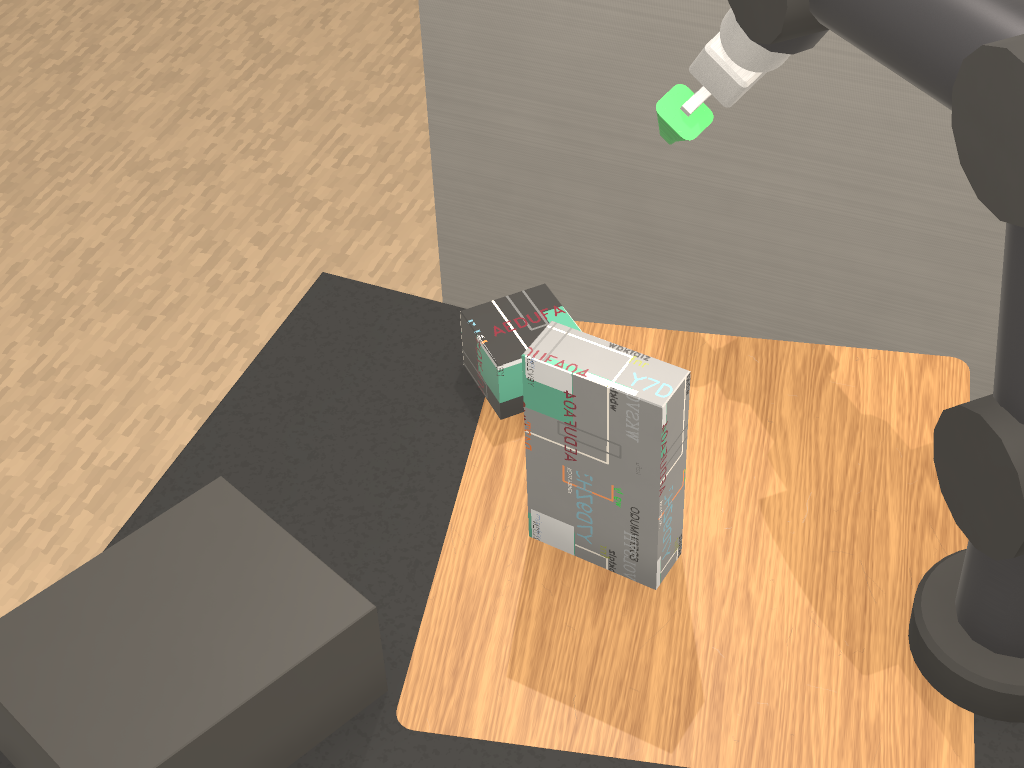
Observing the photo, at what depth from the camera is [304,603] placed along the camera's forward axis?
3.340 ft

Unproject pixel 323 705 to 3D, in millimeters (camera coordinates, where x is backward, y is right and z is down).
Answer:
(-1027, -113, 192)

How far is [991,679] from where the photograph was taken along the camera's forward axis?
1019mm

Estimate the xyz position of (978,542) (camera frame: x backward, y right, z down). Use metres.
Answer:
(-0.968, 0.263, 0.089)

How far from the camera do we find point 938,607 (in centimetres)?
106.0

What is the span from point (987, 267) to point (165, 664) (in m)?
0.751

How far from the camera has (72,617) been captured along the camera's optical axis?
3.334ft

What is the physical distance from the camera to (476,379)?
1268mm

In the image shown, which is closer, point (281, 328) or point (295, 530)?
point (295, 530)

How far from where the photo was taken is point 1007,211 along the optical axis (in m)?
0.845

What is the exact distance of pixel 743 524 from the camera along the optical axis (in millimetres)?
1162

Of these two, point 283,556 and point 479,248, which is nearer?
point 283,556

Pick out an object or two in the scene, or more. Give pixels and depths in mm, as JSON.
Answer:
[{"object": "box", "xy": [605, 452], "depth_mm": 1062}]

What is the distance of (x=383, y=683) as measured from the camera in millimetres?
1063

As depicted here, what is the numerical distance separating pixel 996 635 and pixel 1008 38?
37.5 cm

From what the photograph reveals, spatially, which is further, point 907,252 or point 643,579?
point 907,252

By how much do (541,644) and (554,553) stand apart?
0.253 ft

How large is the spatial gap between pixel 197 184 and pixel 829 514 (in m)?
2.000
